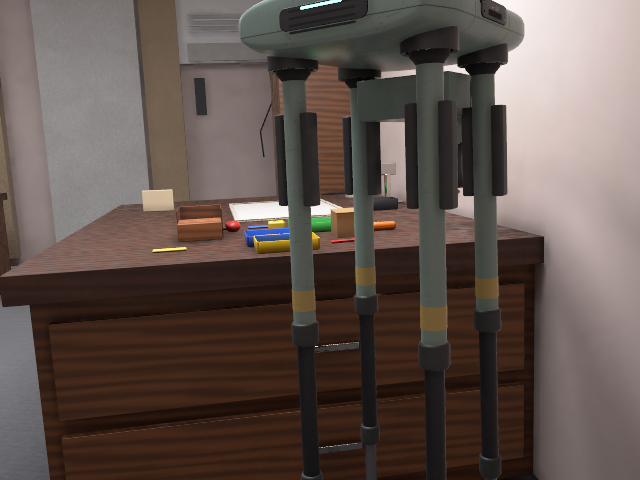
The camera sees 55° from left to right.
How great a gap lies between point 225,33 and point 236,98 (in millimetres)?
607

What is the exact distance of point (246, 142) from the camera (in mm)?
6054

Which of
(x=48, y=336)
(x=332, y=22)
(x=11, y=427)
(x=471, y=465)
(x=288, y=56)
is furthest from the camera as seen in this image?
(x=11, y=427)

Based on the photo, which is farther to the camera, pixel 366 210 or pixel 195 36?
pixel 195 36

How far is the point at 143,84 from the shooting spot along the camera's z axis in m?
5.810

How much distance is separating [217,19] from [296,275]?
16.700ft

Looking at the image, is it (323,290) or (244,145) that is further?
(244,145)

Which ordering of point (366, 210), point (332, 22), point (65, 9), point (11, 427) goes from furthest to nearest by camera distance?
1. point (65, 9)
2. point (11, 427)
3. point (366, 210)
4. point (332, 22)

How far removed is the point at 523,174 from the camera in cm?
189.7

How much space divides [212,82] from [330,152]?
247.4cm

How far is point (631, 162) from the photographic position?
140.6 centimetres

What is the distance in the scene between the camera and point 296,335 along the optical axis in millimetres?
1171

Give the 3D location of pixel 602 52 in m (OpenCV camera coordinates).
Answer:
(0.684, -0.454, 1.481)

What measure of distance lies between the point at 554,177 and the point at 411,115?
35.71 inches

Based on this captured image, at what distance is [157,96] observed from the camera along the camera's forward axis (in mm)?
5686

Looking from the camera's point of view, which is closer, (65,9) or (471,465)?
(471,465)

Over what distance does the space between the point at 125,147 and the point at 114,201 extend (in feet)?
1.673

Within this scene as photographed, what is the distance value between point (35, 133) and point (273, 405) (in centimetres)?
488.8

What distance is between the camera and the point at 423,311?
1013 mm

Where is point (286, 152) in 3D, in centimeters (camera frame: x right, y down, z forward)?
(-6.2, -16.2, 113.0)

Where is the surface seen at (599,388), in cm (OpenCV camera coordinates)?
(72.5, 38.5, 158.7)

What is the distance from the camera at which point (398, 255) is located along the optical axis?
1.731m

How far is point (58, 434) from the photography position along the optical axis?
5.521ft
